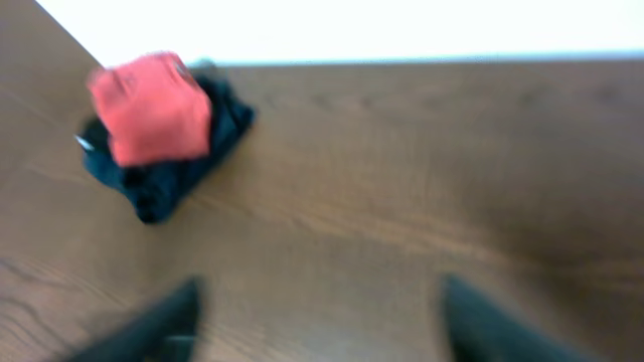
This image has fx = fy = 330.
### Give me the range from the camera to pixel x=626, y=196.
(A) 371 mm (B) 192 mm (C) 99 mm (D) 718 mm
A

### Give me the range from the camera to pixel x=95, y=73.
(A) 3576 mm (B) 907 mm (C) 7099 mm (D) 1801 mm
B

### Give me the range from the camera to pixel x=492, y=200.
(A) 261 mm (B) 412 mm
B

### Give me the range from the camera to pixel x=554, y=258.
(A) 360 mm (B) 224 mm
A

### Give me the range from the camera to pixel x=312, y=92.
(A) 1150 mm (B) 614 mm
B

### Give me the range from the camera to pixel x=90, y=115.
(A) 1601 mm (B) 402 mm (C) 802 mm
C

